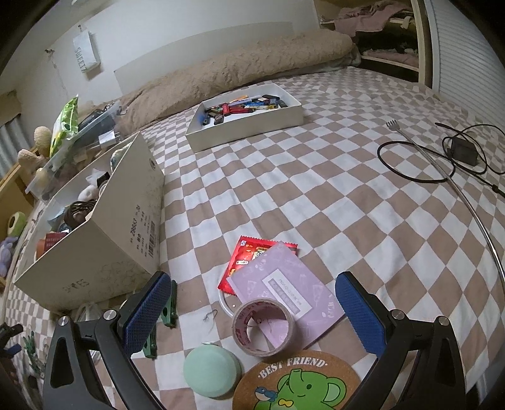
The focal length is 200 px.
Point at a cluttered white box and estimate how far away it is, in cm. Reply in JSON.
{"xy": [109, 256], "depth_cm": 15.3}
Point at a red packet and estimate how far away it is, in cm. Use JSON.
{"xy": [248, 248], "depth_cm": 19.9}
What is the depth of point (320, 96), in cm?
50.6
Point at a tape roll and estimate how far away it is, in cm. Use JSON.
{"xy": [255, 306], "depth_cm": 14.0}
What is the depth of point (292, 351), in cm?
11.8
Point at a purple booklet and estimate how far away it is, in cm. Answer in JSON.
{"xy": [277, 275], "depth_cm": 16.6}
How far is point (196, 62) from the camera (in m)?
0.769
